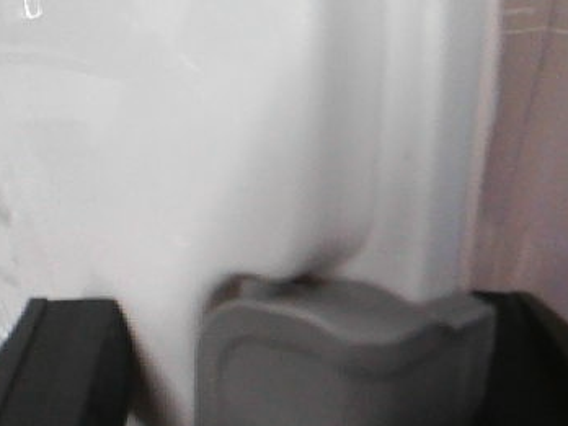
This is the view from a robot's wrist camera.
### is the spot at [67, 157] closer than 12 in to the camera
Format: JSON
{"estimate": true}

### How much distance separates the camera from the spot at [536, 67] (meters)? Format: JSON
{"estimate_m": 0.120}

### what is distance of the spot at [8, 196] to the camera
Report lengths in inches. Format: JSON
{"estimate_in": 6.0}

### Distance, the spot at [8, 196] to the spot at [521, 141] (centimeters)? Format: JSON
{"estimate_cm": 9.4}

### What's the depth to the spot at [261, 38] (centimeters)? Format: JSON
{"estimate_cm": 8.6}

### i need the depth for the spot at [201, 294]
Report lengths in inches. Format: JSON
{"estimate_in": 4.1}

